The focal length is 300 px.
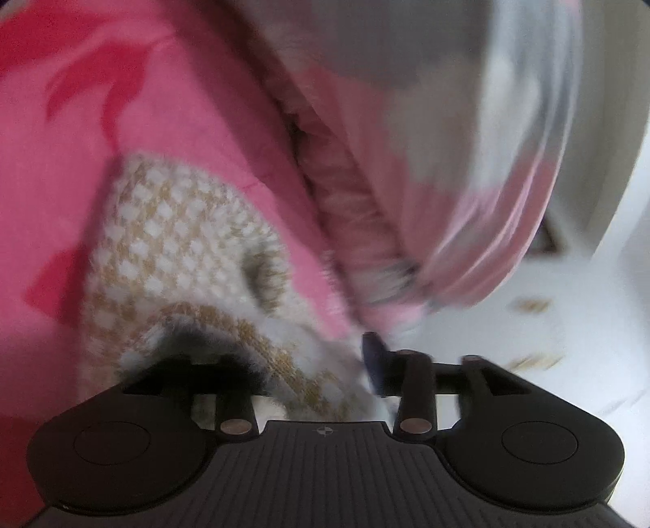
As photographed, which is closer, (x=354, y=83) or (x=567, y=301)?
(x=354, y=83)

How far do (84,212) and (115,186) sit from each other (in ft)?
0.062

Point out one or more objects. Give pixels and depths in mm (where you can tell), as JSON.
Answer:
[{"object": "heaped quilt", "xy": [439, 171], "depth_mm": 236}, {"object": "pink bed", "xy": [134, 134], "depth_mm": 116}, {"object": "fuzzy white-and-tan sweater", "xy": [175, 236]}]

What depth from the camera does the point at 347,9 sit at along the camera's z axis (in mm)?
127

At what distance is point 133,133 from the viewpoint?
115 mm

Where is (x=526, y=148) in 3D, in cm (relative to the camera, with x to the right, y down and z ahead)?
(16.5, -9.8, 19.7)

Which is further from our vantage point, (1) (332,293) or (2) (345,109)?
(1) (332,293)

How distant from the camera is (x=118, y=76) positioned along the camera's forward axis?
0.317 feet

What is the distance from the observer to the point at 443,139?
0.203 m

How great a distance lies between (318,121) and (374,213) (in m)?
0.158

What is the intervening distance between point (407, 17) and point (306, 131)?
0.200 metres

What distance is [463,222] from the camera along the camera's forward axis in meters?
0.295

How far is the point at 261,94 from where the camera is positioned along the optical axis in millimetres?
241

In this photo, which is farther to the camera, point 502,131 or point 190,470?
point 502,131

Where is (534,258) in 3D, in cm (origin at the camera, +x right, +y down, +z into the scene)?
(158.1, -6.8, 192.6)

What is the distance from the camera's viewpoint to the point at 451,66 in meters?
0.145

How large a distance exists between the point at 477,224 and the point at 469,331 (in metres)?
1.645

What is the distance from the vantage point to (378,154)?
0.259 meters
